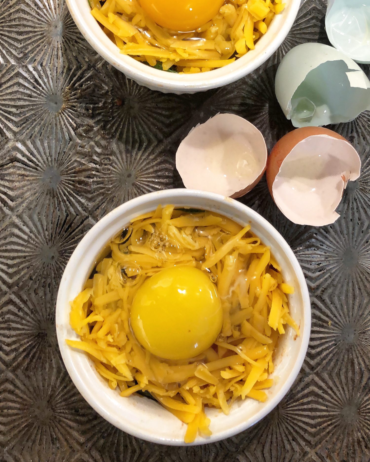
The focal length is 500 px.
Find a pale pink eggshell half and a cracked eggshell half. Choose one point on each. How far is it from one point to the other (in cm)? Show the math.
Pale pink eggshell half: pixel (223, 156), depth ≈ 20.8 cm
Cracked eggshell half: pixel (311, 174), depth ≈ 20.7 cm
Gap in the image plane ≈ 3.7 cm
Depth gap = 20.8 - 20.7 = 0.1 cm
Total distance = √(gap in the image plane² + depth gap²) = √(3.7² + 0.1²) = 3.7 cm
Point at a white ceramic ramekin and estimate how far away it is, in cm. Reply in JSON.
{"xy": [146, 409], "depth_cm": 18.5}
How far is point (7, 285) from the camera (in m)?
0.212
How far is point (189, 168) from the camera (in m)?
0.205
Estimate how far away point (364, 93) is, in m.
0.204
